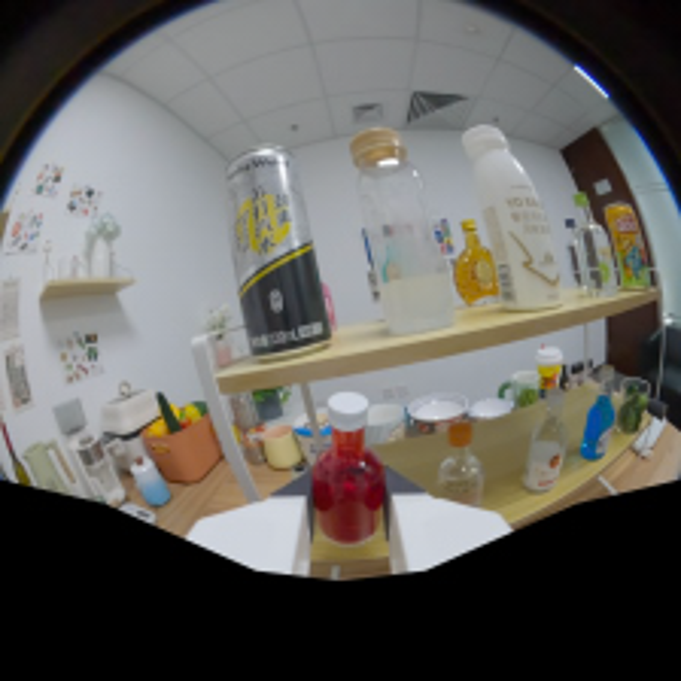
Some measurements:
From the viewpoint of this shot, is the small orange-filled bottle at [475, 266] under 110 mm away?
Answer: Nope.
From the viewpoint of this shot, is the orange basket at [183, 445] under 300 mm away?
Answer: Nope.
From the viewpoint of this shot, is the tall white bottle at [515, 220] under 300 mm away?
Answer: Yep.
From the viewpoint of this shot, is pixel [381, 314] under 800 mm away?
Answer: Nope.
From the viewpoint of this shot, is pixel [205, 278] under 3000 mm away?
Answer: Yep.
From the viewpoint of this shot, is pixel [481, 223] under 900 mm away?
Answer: Nope.
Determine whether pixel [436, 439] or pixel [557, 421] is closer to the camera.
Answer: Looking at pixel [436, 439] and pixel [557, 421], what sits nearer the lens is pixel [557, 421].
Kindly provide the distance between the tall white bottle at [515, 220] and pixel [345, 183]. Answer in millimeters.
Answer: The vector from the tall white bottle at [515, 220] to pixel [345, 183] has a length of 2051 mm.
